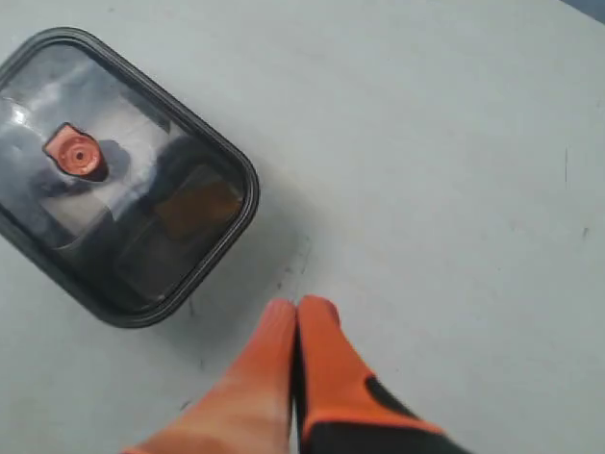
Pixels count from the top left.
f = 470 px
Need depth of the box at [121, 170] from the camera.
About 0.335 metres.
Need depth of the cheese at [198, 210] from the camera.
About 0.341 metres.
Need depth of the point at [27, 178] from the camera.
About 0.333 metres.
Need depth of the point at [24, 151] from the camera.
About 0.336 metres.
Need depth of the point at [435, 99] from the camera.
About 0.413 metres.
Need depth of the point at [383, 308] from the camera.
About 0.389 metres.
